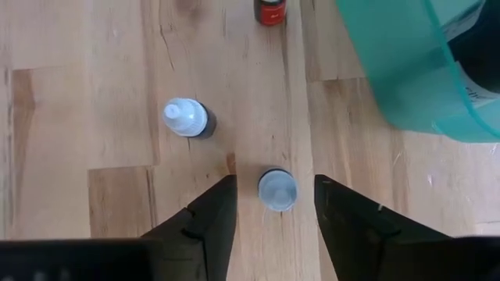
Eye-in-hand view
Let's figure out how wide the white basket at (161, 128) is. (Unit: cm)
I can't see the white basket here.
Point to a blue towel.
There isn't a blue towel in this view.
Where in the image do you see a pale blue cap, and how far from the camera (in cm)?
(277, 190), 10.5 centimetres
At which pixel can you see a white cap, and how far away, in cm?
(187, 119), 10.8 centimetres
